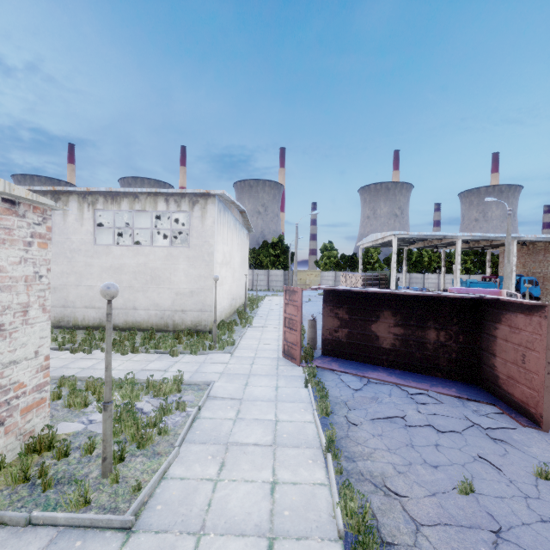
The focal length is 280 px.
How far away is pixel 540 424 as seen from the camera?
21.8 ft

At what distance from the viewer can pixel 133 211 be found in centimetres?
1581

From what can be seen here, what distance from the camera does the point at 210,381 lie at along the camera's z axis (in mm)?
8867

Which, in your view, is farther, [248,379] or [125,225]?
[125,225]

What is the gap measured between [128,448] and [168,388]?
2.02 meters

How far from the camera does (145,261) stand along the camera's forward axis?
15.8m

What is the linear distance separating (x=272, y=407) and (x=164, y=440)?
9.21ft

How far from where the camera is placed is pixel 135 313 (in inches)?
624

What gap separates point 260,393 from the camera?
841 centimetres

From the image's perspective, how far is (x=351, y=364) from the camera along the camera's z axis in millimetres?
10797

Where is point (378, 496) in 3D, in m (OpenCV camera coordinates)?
(1.72, 3.68, 4.58)

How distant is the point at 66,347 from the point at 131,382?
6.52 metres

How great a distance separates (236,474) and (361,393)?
193 inches

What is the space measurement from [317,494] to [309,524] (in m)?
0.59

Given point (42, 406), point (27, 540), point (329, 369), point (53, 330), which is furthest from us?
point (53, 330)

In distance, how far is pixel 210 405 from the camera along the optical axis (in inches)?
299

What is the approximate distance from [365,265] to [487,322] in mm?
52517

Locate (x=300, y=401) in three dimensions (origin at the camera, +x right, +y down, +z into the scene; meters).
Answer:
(0.73, 3.65, 7.92)

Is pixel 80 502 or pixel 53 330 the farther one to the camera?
pixel 53 330

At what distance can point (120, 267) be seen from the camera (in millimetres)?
15828

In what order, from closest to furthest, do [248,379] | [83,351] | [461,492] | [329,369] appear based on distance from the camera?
[461,492]
[248,379]
[329,369]
[83,351]

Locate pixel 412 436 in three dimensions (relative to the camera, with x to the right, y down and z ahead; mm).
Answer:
(3188, 3744, 6355)

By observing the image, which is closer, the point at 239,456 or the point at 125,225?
the point at 239,456
